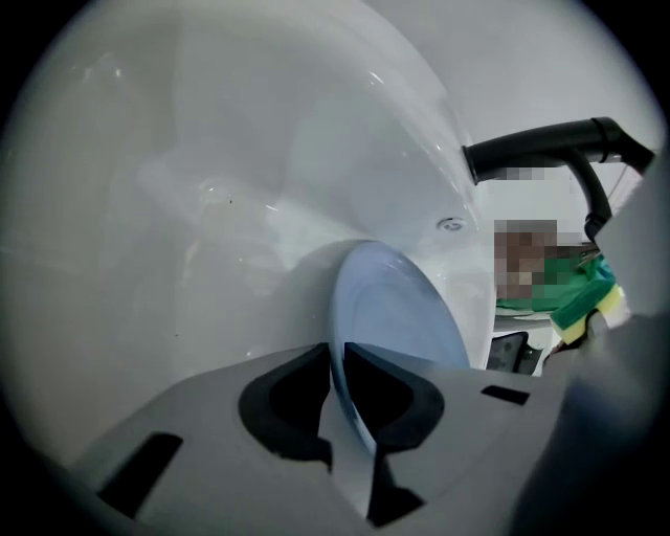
<question>The surface at column 236, row 151 closer than the surface at column 258, row 348?</question>
<answer>yes</answer>
<question>How far is the surface at column 238, row 305 from me, looking through this camera in cm?</question>
<answer>9.7 cm.</answer>
<question>In terms of distance to the camera, which is greater: the surface at column 464, row 266 or the surface at column 446, row 213?</question>
<answer>Probably the surface at column 464, row 266.</answer>
<question>Looking at this photo, what's the depth of the surface at column 306, row 172 in cm?</question>
<answer>I'd estimate 9.3 cm.</answer>
<question>Report the depth value at the surface at column 192, row 235. [cm]</question>
<answer>The depth is 7.5 cm.</answer>
